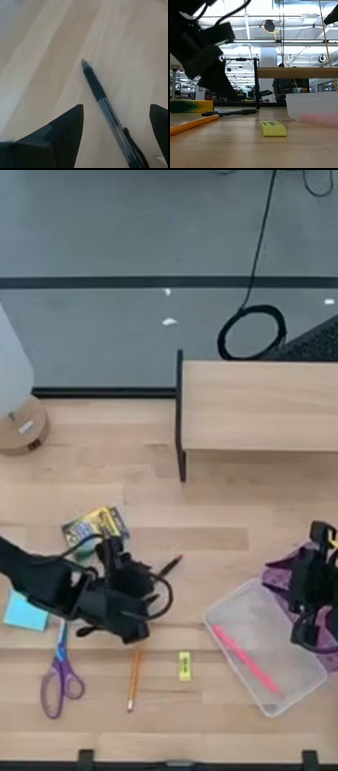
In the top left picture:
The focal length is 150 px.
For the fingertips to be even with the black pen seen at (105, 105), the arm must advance 0.033 metres.
